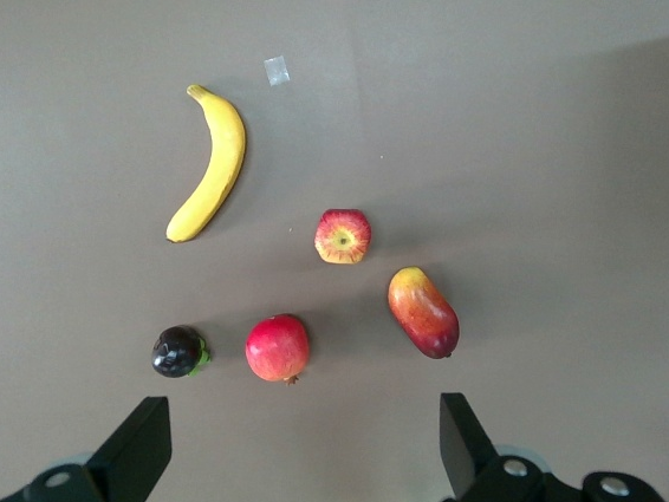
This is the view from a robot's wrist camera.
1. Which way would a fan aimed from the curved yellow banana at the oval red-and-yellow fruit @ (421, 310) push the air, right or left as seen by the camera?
Right
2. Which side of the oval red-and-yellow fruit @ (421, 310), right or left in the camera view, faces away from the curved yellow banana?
Right
